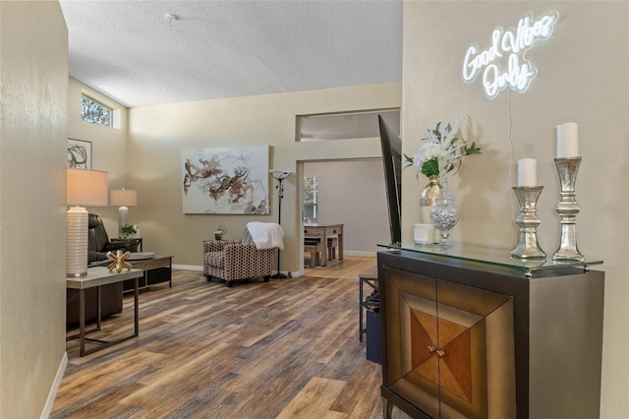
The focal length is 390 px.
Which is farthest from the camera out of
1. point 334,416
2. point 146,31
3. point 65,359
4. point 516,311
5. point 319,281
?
point 319,281

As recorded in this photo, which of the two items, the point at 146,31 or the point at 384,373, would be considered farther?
the point at 146,31

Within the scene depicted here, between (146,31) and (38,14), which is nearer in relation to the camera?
(38,14)

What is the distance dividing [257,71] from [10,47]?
4545mm

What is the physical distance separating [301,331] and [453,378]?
85.2 inches

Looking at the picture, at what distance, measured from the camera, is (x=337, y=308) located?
173 inches

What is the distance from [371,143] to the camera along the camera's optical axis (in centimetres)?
609

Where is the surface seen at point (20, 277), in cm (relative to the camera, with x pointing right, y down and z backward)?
(-113, 26, -151)

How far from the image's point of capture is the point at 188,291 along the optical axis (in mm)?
5262

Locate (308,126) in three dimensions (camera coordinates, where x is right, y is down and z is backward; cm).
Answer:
(-11, -145, -683)

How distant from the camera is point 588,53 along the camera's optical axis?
156 cm

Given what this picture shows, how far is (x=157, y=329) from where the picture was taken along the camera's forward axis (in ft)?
11.6

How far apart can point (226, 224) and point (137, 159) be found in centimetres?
228

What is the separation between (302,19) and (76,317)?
3.65 m

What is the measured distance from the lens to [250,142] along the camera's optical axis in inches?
267

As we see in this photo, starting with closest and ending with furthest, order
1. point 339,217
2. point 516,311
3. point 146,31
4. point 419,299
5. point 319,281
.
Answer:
point 516,311, point 419,299, point 146,31, point 319,281, point 339,217

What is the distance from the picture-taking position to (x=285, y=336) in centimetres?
336

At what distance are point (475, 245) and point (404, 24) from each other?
4.33 ft

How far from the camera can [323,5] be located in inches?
154

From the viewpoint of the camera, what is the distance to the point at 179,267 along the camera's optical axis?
7180 millimetres

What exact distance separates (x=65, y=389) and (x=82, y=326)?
0.60m

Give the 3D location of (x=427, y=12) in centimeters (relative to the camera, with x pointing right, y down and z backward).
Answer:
(62, -109, -216)
